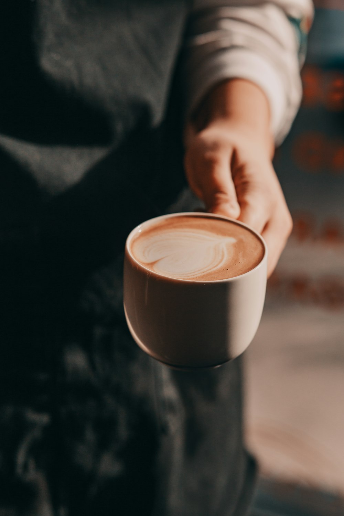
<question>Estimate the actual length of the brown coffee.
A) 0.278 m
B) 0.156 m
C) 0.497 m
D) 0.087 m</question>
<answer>D</answer>
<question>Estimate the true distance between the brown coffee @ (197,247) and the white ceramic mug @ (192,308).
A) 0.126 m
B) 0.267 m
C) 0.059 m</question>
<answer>C</answer>
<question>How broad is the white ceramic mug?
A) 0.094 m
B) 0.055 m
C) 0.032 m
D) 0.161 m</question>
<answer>A</answer>
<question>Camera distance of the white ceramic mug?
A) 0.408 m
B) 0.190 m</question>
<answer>A</answer>
